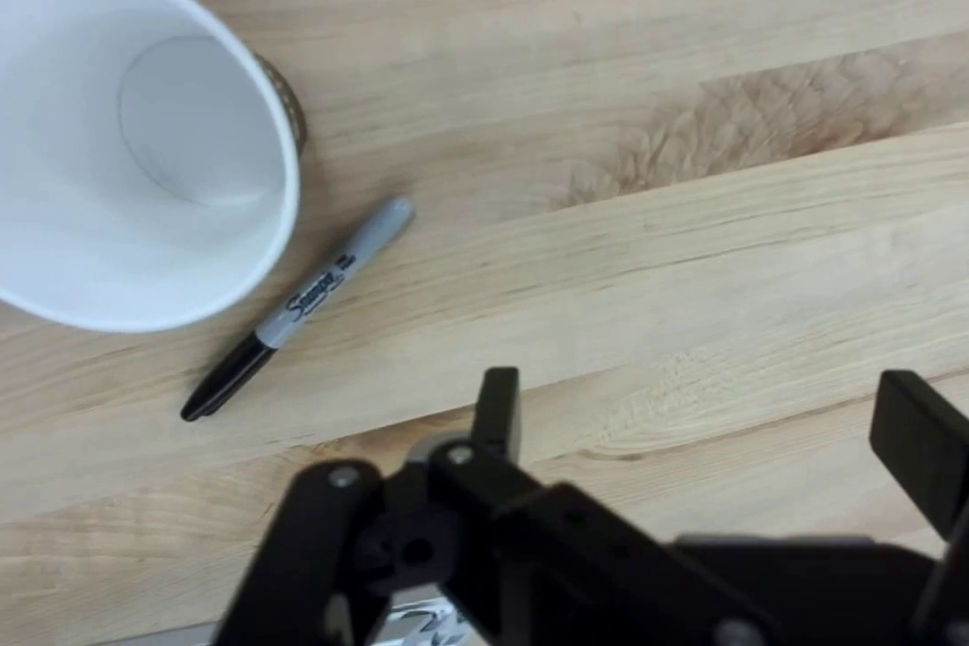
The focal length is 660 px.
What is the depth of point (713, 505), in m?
0.38
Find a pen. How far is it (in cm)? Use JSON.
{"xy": [250, 355], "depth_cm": 27.7}
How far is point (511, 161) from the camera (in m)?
0.28
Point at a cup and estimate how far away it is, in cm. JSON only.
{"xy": [151, 122], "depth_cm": 24.6}
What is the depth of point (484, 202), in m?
0.29
